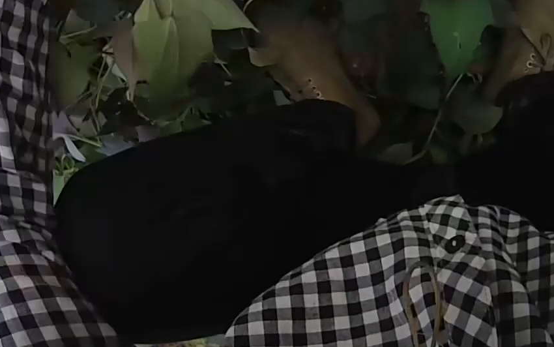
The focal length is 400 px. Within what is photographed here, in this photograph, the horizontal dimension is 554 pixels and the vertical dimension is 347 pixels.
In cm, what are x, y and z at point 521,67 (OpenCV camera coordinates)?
(28.6, -11.2, 39.2)

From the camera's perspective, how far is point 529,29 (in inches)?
14.87

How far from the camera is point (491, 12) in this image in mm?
287

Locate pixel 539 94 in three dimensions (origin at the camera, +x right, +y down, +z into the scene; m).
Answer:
(0.261, -0.067, 0.330)

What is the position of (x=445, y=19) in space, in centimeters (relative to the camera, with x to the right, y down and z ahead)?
(14.1, -12.2, 29.2)

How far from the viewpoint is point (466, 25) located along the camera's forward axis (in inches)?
11.43

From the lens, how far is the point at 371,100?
1.716 feet

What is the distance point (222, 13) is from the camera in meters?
0.26

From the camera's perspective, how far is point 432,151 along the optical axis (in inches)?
20.18

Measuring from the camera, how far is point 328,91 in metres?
0.48

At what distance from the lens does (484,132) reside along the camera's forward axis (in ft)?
1.42

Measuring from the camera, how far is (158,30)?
210 mm
